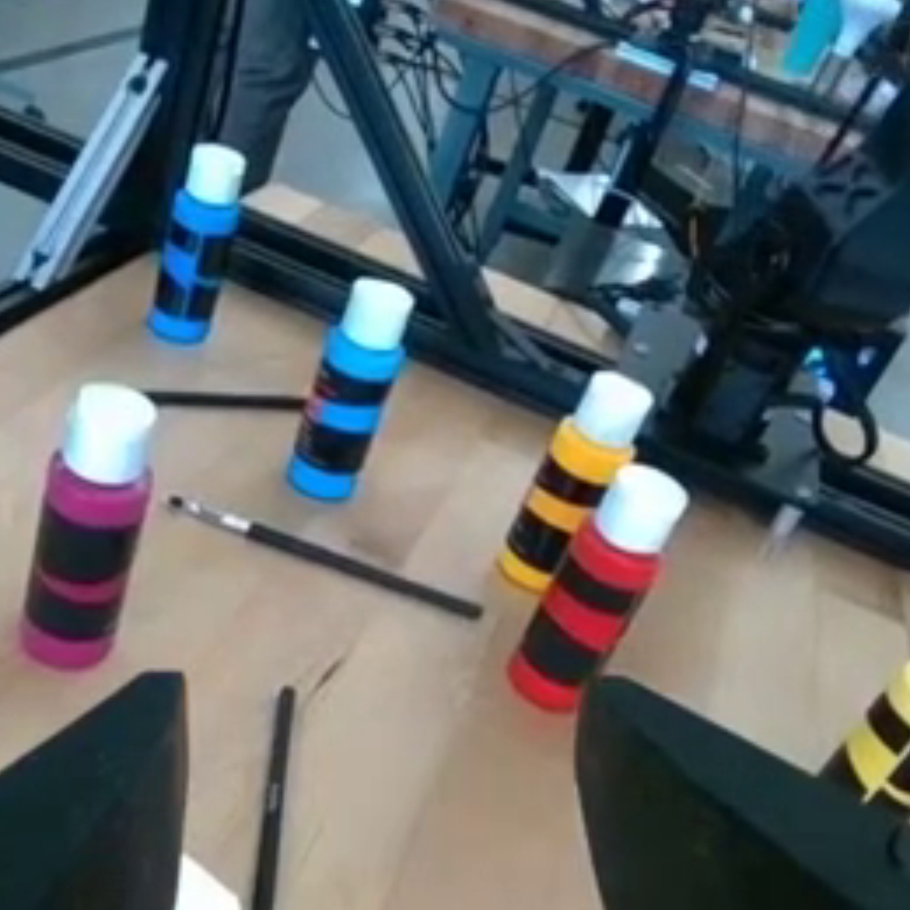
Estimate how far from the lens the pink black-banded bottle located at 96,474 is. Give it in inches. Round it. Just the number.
14
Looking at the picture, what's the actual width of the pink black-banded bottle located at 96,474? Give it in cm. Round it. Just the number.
3
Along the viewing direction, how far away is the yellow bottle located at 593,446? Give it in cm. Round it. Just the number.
47
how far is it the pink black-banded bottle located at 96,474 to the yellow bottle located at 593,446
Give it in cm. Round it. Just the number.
22
